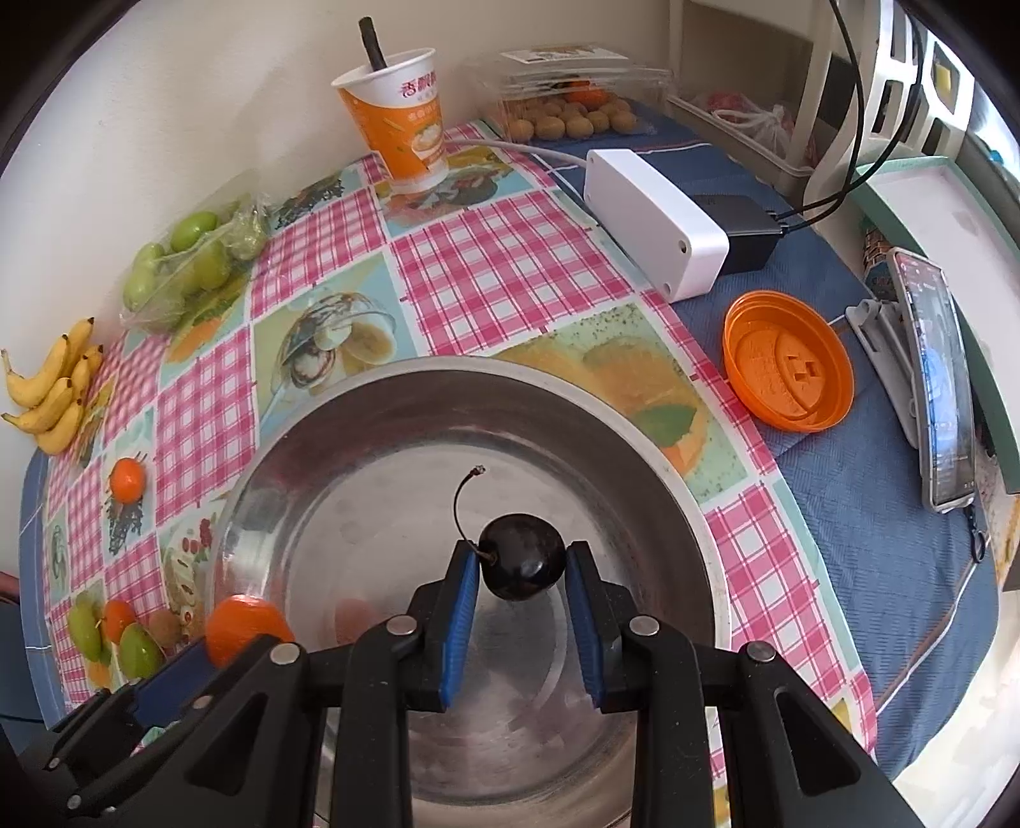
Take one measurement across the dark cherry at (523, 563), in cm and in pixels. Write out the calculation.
Real span ≈ 2.6 cm
Edge pixels: (516, 513), (529, 597)
Span in the image = sqrt((529 - 516)^2 + (597 - 513)^2) = 85 px
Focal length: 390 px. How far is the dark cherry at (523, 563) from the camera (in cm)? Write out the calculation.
Distance = focal length * real span / span in the image = 390 * 2.6 / 85 = 11.9 cm
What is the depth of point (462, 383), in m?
0.165
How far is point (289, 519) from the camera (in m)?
0.174
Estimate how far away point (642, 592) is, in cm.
14.7
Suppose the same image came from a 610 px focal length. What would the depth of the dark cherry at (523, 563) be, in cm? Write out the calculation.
Distance = focal length * real span / span in the image = 610 * 2.6 / 85 = 18.7 cm
